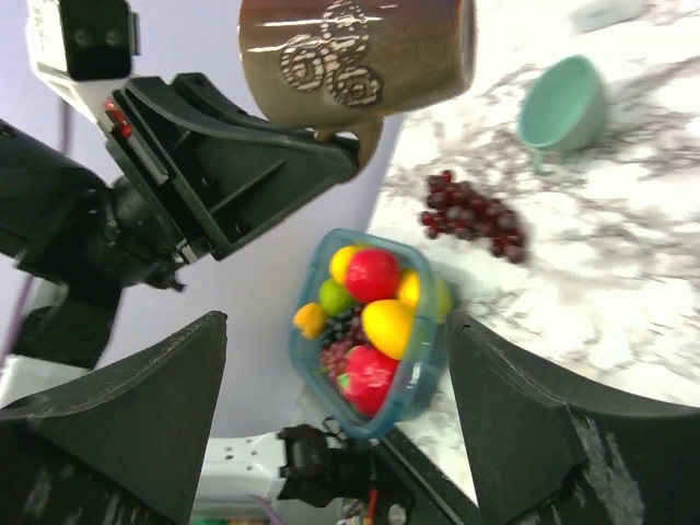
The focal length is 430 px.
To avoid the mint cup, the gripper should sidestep left.
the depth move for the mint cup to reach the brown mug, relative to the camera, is closer
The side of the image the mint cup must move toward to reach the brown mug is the left.
